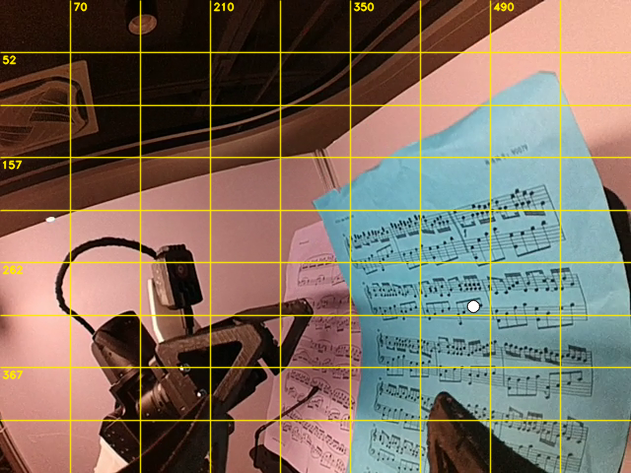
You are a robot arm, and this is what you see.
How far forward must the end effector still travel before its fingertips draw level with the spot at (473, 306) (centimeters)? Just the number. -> 8.8
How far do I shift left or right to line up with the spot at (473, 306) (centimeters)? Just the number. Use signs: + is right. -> 9.0
